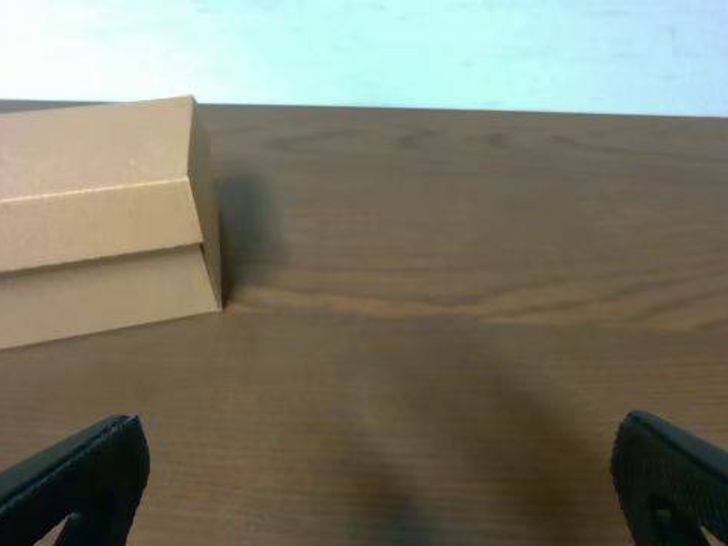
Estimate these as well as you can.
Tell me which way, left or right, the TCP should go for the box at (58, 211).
left
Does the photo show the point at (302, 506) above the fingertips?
no
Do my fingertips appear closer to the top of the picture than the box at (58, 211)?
no
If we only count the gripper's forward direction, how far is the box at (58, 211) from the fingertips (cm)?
17.1
